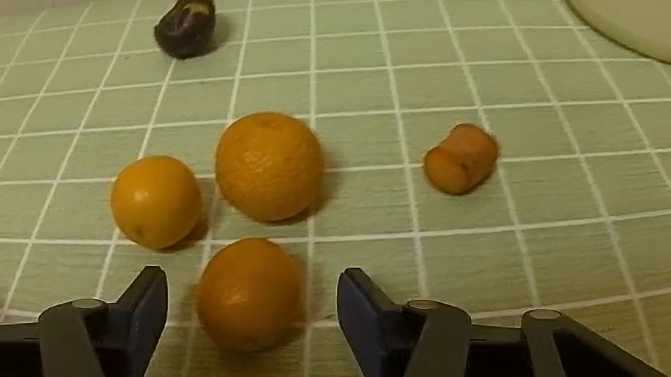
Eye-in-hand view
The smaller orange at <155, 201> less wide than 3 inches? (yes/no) yes
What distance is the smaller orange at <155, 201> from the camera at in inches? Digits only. 7.4
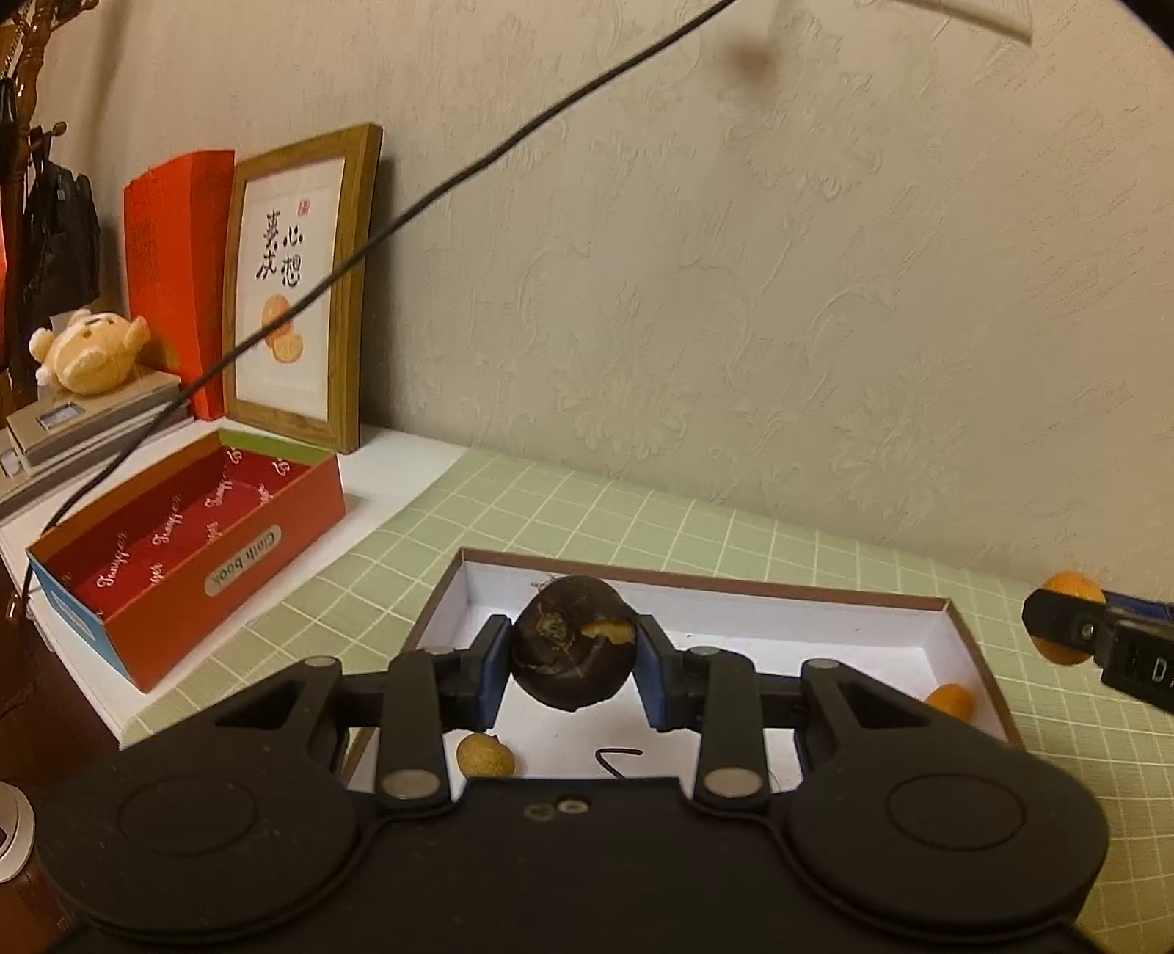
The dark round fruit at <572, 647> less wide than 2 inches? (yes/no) yes
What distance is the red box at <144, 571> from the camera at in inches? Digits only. 13.4
